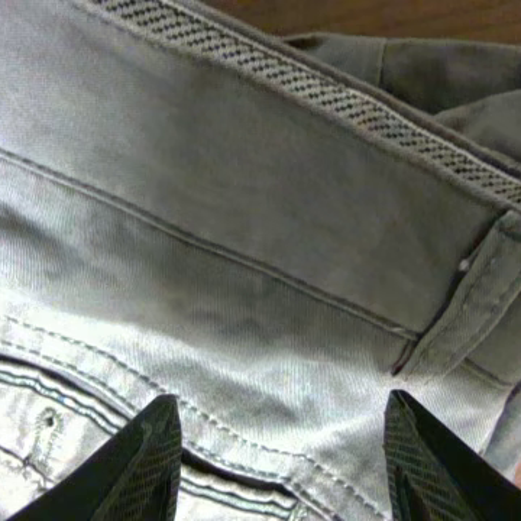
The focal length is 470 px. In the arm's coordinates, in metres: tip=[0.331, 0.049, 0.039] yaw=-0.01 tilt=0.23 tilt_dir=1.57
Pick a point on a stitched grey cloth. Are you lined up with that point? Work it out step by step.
Stitched grey cloth: pixel (159, 203)
Going straight down, the gripper lands at: (280, 343)
Gap right in the image ≈ -0.034 m
Gap up in the image ≈ 0.042 m
Image right, in the arm's axes = (cos(yaw), sin(yaw)) = (cos(-0.01), sin(-0.01)) = (1.000, -0.010)
Image up, in the arm's axes = (-sin(yaw), cos(yaw)) = (0.010, 1.000)
Move = gap right * image right + gap up * image up = -0.034 * (1.000, -0.010) + 0.042 * (0.010, 1.000) = (-0.034, 0.042) m
New position = tip + move = (0.331, 0.049) + (-0.034, 0.042) = (0.297, 0.091) m
Distance to move = sqrt((-0.034)^2 + 0.042^2) = 0.054 m
Lined up (within 0.02 m)? 0.054 >= 0.02, so no
